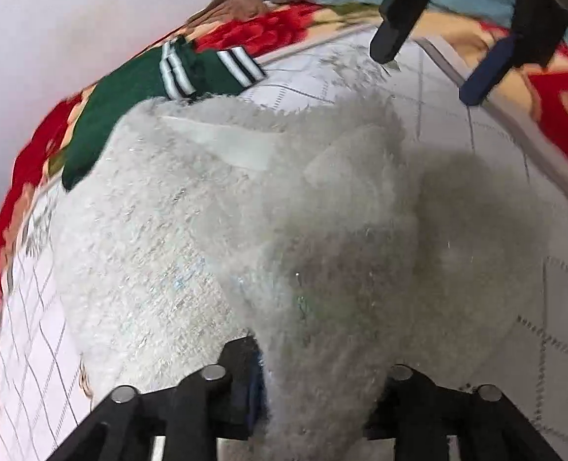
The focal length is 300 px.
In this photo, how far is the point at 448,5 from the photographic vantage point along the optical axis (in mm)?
380

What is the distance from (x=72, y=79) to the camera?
0.88 m

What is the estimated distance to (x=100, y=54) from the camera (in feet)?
2.80

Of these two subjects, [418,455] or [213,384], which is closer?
[418,455]

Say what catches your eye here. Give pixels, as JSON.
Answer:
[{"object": "white quilted bedcover", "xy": [546, 246]}, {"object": "fluffy white sweater", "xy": [211, 217]}]

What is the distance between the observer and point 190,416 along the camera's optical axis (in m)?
0.06

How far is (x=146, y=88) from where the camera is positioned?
0.40 metres

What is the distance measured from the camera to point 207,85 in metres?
0.39

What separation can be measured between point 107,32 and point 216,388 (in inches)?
49.07

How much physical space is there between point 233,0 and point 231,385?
3.188 feet

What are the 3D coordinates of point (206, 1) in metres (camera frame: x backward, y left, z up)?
(-0.830, 0.292, 0.818)

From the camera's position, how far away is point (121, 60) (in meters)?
0.90

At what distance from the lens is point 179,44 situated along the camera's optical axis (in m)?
0.43

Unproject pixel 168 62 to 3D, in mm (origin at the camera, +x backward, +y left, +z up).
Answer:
(-410, 192, 271)

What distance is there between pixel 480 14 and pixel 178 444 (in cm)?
64.2

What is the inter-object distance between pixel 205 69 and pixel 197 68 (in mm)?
12
